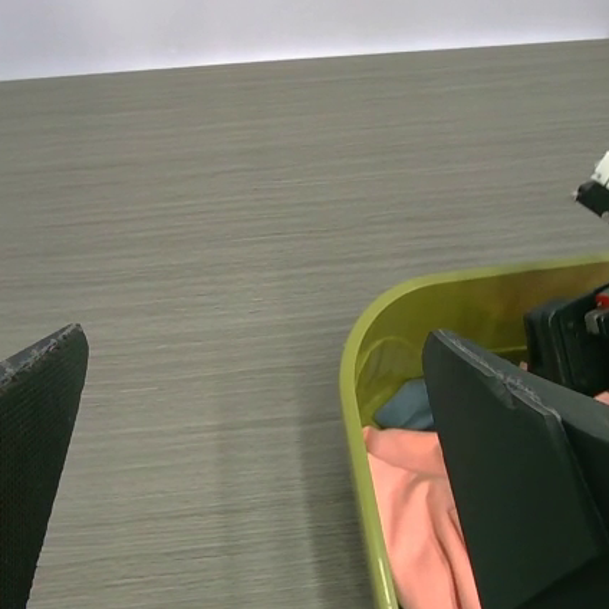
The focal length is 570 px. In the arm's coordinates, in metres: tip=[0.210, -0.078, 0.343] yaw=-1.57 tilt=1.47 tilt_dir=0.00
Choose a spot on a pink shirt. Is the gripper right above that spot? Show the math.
Pink shirt: at (422, 514)
Going straight down, the gripper lands at: (277, 541)
Gap right in the picture ~ 0.096 m
Gap up in the picture ~ 0.004 m
Picture right, in the arm's axes = (cos(yaw), sin(yaw)) = (cos(-1.57), sin(-1.57)) = (0.001, -1.000)
Picture up, in the arm's axes = (-sin(yaw), cos(yaw)) = (1.000, 0.001)
Move = gap right * picture right + gap up * picture up = 0.096 * (0.001, -1.000) + 0.004 * (1.000, 0.001) = (0.004, -0.096) m
Goal = tip + move = (0.210, -0.078) + (0.004, -0.096) = (0.214, -0.174) m
Distance to move = sqrt(0.004**2 + (-0.096)**2) = 0.096 m
Lined up (within 0.02 m)? 0.096 >= 0.02, so no
